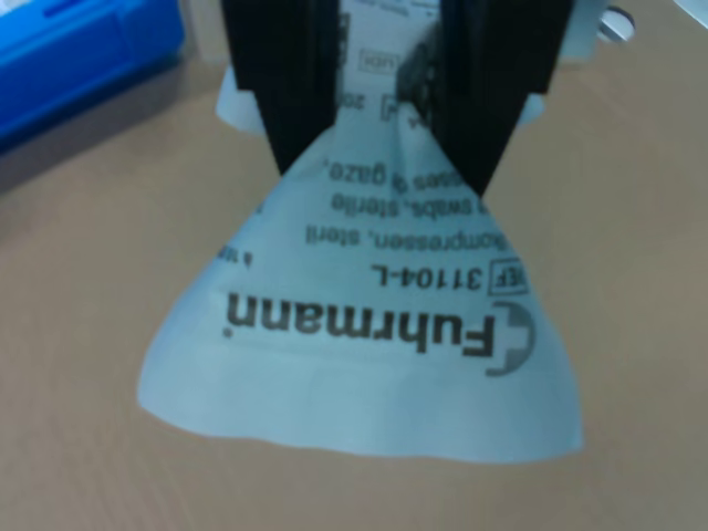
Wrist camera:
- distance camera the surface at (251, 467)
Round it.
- Looks like 25 centimeters.
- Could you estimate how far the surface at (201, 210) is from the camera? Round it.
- About 31 centimeters from the camera.
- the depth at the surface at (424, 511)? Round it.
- The surface at (424, 511) sits about 24 centimeters away.
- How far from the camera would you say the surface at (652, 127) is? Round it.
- About 32 centimeters.
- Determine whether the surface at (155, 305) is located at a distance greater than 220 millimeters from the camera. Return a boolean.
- true
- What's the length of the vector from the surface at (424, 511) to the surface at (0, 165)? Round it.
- It comes to 24 centimeters.
